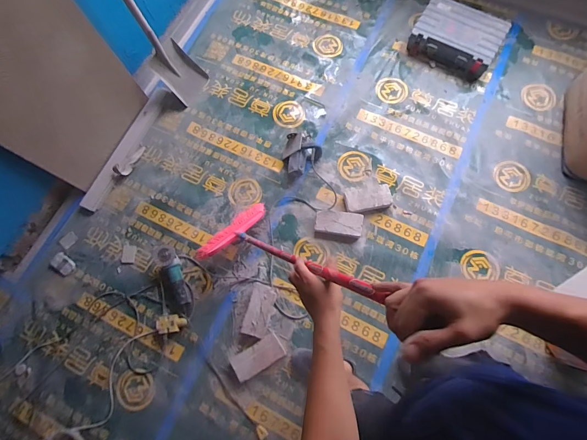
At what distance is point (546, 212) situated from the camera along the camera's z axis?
1.52 m

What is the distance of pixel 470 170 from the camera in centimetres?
159.1

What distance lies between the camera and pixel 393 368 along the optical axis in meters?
1.37

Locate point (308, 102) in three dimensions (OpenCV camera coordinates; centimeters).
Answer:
(8.0, -62.3, 172.1)

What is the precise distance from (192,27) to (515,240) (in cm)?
201.4

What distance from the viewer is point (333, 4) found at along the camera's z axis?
190.2 centimetres

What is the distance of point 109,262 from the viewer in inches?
59.60

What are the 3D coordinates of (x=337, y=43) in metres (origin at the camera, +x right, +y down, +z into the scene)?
(0.245, -0.993, 1.821)

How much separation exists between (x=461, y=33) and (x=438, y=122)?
47.5cm

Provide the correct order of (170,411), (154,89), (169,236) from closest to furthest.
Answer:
1. (170,411)
2. (169,236)
3. (154,89)

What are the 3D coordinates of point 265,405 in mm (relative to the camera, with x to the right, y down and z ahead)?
(-113, 753, 1316)

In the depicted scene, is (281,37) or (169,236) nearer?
(169,236)

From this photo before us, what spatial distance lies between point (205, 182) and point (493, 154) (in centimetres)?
143.2

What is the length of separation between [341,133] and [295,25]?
74.5cm

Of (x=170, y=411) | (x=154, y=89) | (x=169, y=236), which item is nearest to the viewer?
(x=170, y=411)

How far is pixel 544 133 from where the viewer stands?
5.301 ft

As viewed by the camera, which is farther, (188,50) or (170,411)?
(188,50)

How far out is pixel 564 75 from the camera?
5.512 feet

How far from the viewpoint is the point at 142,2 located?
5.062ft

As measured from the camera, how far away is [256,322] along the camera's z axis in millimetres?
1377

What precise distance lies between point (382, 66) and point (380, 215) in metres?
0.85

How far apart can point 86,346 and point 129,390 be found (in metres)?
0.27

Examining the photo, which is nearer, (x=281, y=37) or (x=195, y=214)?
(x=195, y=214)
